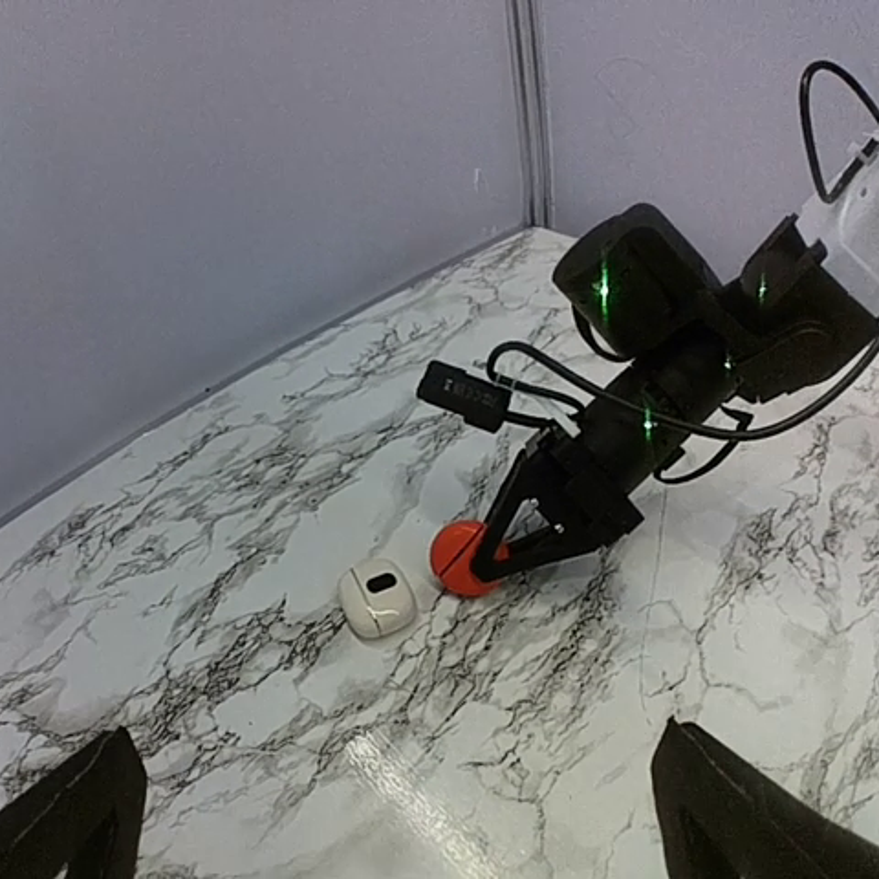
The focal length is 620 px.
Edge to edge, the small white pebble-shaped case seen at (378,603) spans 4.3 centimetres.
